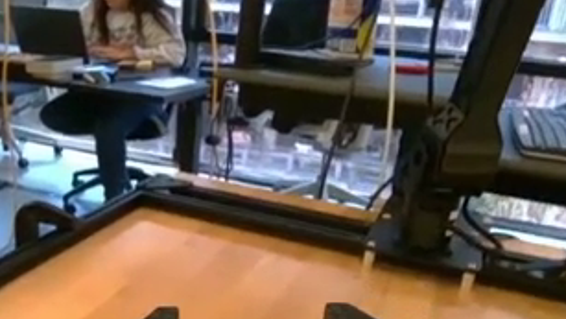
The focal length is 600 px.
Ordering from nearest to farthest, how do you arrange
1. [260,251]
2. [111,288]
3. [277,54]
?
1. [111,288]
2. [260,251]
3. [277,54]

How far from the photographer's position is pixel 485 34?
2.049 feet

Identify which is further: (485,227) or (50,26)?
(50,26)

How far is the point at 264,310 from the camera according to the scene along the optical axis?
1.875ft

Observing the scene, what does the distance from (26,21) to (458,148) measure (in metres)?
2.12

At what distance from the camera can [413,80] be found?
1.11 metres

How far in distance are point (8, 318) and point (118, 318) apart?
0.10 metres

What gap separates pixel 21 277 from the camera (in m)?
0.56

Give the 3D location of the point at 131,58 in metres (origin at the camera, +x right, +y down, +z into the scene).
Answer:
(-0.642, -0.428, 2.512)

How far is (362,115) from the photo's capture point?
104.8 centimetres

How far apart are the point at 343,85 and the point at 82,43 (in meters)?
1.58

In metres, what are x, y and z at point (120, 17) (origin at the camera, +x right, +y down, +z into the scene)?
(-0.722, -0.628, 2.643)

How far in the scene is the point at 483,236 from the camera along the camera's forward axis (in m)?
0.74

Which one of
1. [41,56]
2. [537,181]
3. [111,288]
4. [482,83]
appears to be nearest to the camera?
[111,288]

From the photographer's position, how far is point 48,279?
0.57 metres

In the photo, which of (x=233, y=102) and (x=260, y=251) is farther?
(x=233, y=102)

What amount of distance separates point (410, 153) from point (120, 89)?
4.993 ft

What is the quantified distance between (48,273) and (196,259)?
0.16 metres

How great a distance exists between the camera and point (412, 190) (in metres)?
0.71

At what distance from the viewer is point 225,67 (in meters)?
1.16

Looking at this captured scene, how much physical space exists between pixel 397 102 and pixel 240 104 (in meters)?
0.29

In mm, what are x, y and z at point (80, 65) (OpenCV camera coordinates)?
(-766, -357, 2213)
